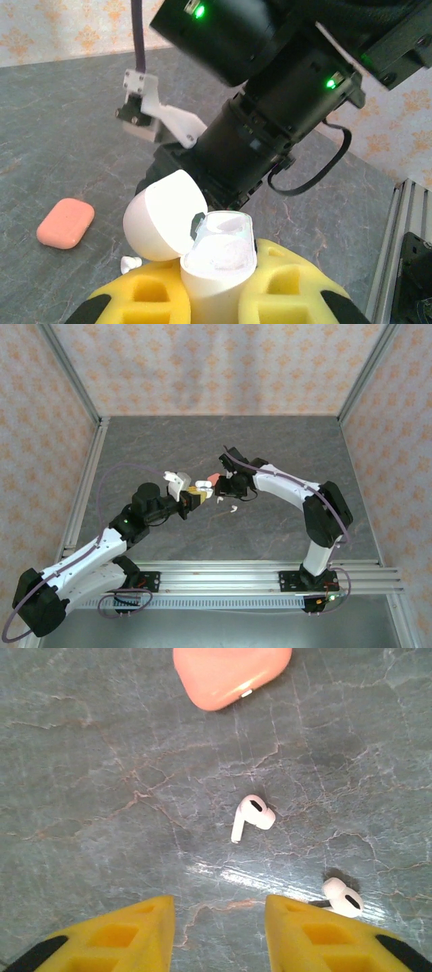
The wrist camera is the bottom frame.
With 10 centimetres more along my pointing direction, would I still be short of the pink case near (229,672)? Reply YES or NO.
NO

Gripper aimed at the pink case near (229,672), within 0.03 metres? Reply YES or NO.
NO

